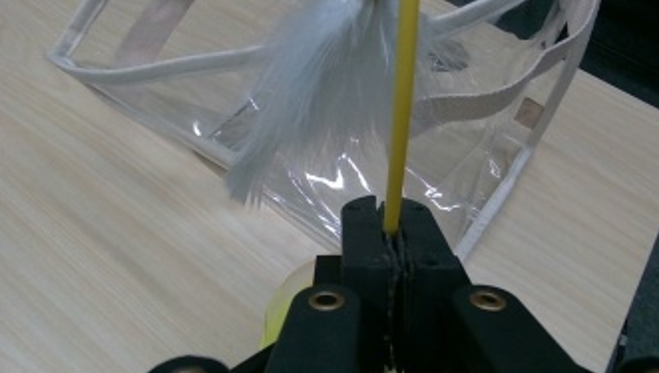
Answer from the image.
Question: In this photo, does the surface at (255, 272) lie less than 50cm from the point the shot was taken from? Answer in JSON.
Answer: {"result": true}

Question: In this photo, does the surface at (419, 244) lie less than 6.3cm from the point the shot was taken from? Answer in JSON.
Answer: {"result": false}

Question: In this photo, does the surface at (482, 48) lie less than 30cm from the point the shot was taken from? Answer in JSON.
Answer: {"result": false}

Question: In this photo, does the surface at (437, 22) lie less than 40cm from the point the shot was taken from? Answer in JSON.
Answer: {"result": true}

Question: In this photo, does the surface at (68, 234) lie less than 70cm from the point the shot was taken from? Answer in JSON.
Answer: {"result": true}

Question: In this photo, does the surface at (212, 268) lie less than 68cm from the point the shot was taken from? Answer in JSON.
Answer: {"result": true}

